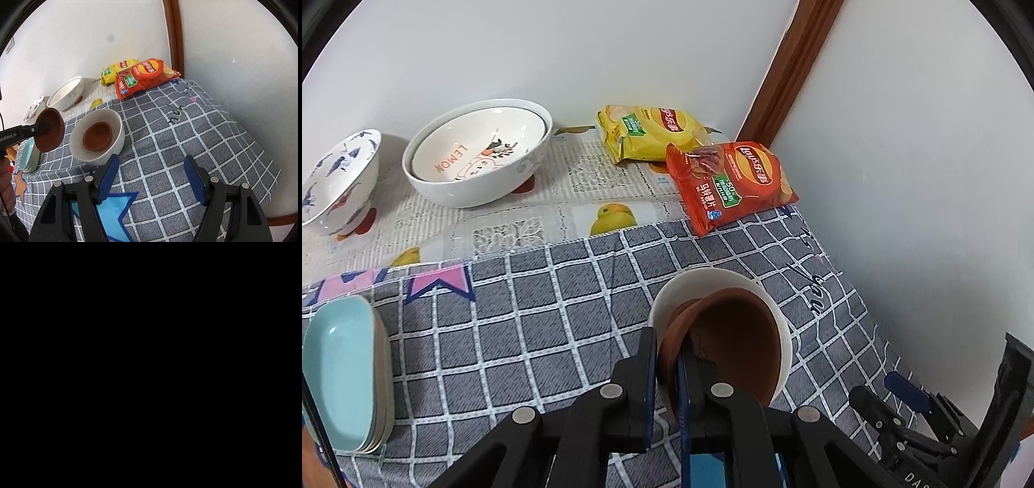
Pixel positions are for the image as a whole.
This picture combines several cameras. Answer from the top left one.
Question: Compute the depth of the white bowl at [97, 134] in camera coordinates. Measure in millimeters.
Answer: The camera is 226 mm from the white bowl at [97, 134].

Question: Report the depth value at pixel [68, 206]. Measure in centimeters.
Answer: Somewhere near 5.2 cm.

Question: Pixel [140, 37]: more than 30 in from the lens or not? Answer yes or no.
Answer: no

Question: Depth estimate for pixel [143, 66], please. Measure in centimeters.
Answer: Estimated at 32.2 cm.

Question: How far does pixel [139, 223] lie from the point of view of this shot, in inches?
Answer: Around 5.4 in.

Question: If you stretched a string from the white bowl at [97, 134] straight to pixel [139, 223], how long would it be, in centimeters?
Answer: Straight line: 19.2 cm.

